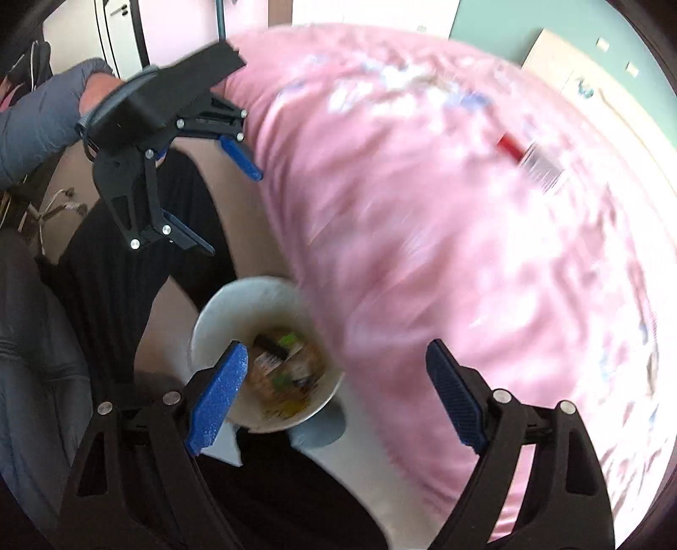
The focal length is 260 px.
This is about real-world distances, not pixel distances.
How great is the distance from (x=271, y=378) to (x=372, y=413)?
40.6 cm

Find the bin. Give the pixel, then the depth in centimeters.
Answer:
(220, 309), 41.6 centimeters

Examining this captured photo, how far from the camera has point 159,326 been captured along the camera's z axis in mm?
640

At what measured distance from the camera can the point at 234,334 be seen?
49.8 cm

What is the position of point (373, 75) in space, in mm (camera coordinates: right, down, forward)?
(57, -306, 303)

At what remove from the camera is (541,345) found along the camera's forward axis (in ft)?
0.46

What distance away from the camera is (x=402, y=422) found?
177mm

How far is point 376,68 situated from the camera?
337mm

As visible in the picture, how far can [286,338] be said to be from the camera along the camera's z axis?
60.4 centimetres

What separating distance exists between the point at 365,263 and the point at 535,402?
0.17 metres

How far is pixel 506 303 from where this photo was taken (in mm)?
154

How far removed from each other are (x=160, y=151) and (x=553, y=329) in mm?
330

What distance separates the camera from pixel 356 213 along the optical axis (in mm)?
200

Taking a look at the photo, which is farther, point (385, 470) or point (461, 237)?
point (385, 470)

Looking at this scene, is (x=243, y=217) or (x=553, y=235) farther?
(x=243, y=217)

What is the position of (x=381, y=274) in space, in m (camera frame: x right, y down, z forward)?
(0.033, -0.002, 0.186)

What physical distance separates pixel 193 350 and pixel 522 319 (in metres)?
0.41

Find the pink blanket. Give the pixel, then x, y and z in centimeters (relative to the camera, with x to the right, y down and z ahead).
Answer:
(423, 212), at (6.5, -4.8, 18.1)

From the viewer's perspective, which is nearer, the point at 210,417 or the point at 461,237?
the point at 210,417
